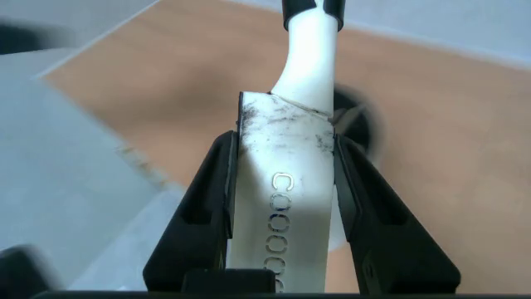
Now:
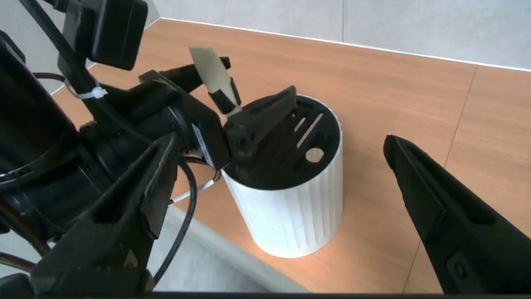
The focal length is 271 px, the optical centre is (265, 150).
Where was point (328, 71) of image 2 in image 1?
[361, 58]
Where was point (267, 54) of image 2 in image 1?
hidden
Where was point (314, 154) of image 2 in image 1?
hidden
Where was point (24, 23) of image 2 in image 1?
out of view
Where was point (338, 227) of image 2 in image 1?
hidden
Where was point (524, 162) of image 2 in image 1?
out of view
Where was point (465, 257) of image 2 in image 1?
on the gripper
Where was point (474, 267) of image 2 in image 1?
on the gripper
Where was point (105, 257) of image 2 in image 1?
on the gripper
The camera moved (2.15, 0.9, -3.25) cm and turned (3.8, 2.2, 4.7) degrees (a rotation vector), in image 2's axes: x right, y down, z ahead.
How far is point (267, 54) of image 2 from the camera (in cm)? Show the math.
Match in image 1: hidden, so can't triangulate
Estimated depth ≈ 78.3 cm
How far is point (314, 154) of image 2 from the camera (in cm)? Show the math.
Match in image 1: hidden, so can't triangulate
Estimated depth ≈ 29.7 cm
